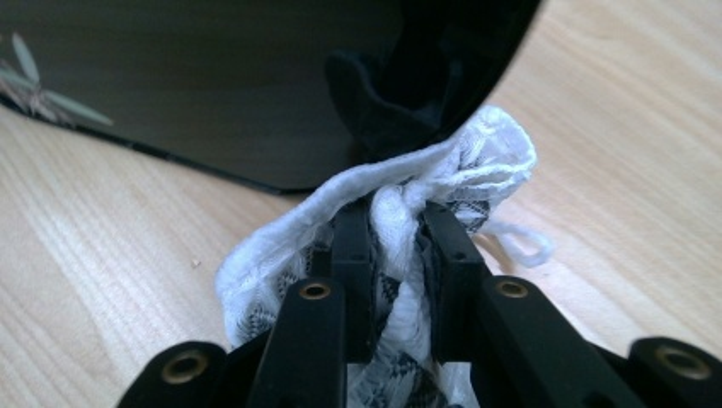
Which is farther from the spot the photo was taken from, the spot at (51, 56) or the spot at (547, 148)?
the spot at (547, 148)
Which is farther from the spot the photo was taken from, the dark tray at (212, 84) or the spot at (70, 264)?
the spot at (70, 264)
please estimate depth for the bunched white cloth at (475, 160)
about 9.6 cm
